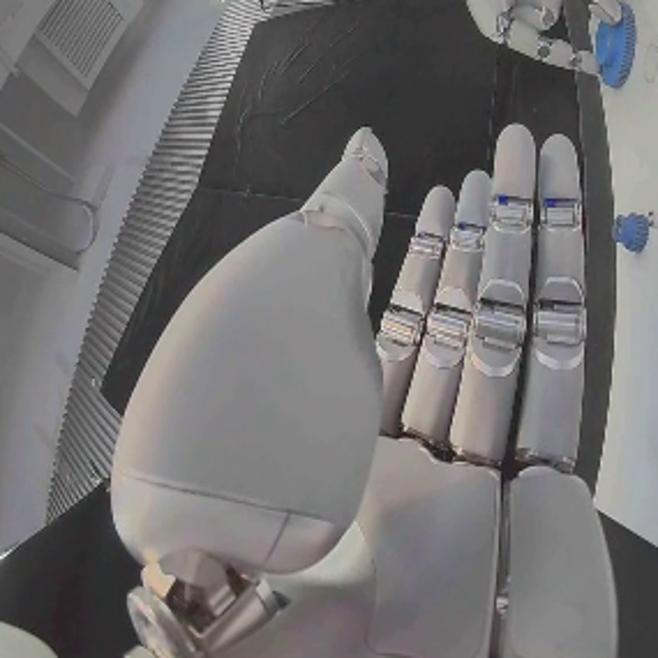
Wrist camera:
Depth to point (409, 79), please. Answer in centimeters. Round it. 81 centimeters
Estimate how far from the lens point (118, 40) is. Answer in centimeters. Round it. 151 centimeters
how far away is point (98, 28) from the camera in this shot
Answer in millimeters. 1359 millimeters
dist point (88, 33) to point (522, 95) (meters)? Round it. 2.51 meters
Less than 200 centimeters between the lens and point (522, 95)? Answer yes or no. yes
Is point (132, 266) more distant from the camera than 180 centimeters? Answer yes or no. no
